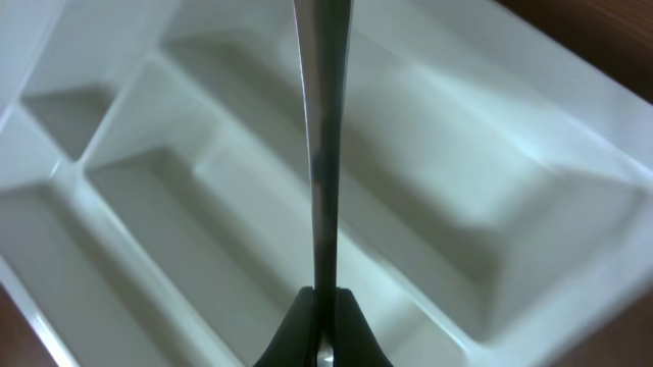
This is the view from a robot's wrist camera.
In camera coordinates, pixel <137, 304> has a depth of 11 in.
In camera coordinates, pixel <195, 144> has a depth of 10 in.
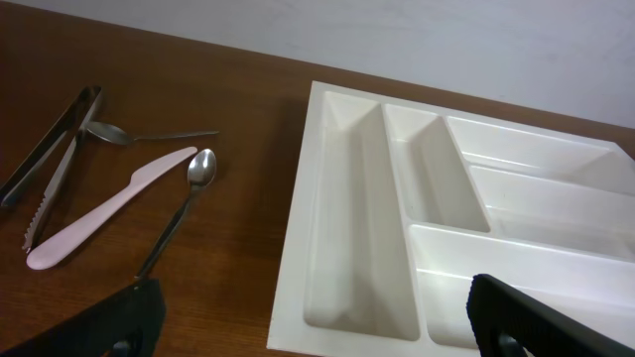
In camera coordinates, pixel <292, 210> has a depth of 9 in.
In camera coordinates, pixel <259, 195> has a depth of 13 in.
